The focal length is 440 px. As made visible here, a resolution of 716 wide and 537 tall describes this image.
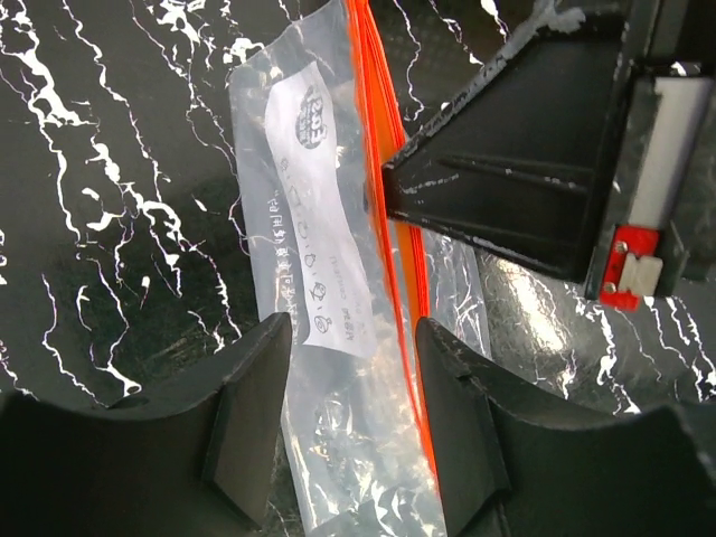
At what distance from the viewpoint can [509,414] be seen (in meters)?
0.071

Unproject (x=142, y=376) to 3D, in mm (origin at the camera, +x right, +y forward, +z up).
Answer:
(-132, 264, -63)

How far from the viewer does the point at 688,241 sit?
86 mm

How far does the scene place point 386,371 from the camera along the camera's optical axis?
0.919ft

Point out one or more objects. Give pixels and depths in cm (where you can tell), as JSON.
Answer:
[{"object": "bag", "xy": [323, 280]}, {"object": "zipper", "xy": [374, 168], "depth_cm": 14.9}]

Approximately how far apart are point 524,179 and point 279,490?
23.3 cm

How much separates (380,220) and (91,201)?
0.218 metres

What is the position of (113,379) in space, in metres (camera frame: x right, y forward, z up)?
(-0.149, 0.262, -0.065)

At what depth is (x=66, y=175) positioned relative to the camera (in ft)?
0.911

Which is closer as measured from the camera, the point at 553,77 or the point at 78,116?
the point at 553,77

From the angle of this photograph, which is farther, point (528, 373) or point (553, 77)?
point (528, 373)

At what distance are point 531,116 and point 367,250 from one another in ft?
0.576

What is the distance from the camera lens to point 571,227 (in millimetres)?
112

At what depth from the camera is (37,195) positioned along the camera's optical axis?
0.898 feet

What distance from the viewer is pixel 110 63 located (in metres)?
0.293

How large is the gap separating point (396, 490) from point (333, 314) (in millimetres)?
116

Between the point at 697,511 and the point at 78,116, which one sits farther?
the point at 78,116

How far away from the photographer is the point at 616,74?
0.290ft
